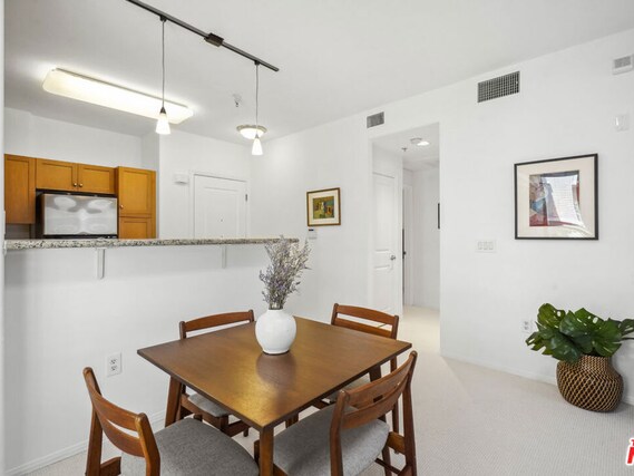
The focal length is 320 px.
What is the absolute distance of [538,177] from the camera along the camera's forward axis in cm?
274

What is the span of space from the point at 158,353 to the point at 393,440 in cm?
110

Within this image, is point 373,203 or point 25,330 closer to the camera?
point 25,330

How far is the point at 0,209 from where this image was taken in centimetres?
153

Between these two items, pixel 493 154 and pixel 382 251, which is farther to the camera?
pixel 382 251

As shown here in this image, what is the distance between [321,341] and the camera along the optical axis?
5.42 ft

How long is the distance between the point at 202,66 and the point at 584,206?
3.45 meters

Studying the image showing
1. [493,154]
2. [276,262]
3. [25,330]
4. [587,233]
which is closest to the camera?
[276,262]

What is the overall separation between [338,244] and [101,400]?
3.45 meters

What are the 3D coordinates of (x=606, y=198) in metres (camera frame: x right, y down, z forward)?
(2.24, -0.30, 2.47)

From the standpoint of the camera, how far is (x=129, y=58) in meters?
2.83

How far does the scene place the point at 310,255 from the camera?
4624mm

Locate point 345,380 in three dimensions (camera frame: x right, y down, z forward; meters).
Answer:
(0.11, 0.53, 1.21)

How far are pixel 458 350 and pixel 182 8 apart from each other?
3.72 m

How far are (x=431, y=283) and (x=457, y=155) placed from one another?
2.96 meters

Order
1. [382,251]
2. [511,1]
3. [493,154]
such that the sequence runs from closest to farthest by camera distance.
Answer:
[511,1]
[493,154]
[382,251]

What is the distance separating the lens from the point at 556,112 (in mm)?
2673

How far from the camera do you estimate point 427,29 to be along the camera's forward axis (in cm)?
241

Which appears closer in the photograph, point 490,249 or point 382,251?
point 490,249

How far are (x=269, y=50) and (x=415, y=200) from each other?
3.92 meters

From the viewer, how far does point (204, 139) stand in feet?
16.4

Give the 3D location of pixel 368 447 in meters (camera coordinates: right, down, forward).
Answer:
(0.19, 0.78, 1.21)

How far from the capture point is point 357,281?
4049 mm
